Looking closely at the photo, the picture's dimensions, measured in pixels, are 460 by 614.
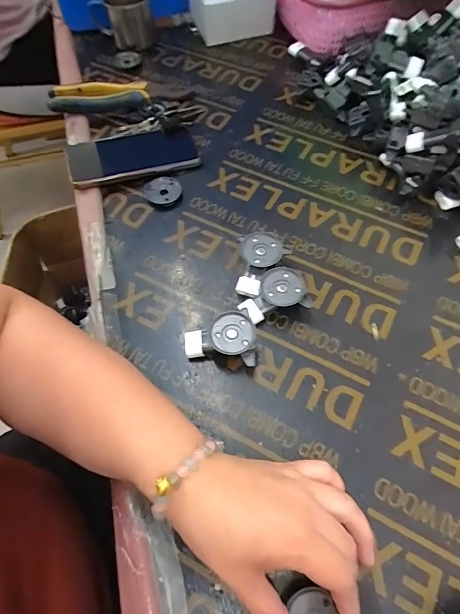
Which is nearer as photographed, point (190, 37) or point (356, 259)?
point (356, 259)

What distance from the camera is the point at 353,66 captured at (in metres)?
0.519

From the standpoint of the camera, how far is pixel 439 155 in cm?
46.0

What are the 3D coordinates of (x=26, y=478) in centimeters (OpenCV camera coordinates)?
(-20.5, 17.2, 38.3)

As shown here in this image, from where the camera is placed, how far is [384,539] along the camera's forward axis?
29.3 cm

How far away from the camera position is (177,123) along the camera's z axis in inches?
20.08

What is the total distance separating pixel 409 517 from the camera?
0.300 m

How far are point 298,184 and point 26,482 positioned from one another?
44.4 cm

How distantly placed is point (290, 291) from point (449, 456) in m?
0.196

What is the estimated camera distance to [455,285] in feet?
1.324

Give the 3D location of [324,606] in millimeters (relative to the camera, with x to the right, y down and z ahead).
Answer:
(63, 200, 254)

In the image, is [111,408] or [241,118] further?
[241,118]

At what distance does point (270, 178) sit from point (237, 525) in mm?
386

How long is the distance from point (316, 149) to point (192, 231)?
0.677ft

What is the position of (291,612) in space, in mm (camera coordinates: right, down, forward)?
(41, 203, 253)

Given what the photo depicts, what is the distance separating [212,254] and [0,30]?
0.834 m

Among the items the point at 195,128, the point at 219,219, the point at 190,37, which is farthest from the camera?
the point at 190,37

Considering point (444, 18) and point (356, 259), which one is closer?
point (356, 259)

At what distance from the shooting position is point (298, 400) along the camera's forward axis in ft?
1.136

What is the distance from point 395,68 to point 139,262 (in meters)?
0.418

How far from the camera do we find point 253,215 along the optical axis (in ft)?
1.466

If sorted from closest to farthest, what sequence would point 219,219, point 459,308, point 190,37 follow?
point 459,308, point 219,219, point 190,37

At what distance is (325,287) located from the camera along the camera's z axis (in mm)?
402
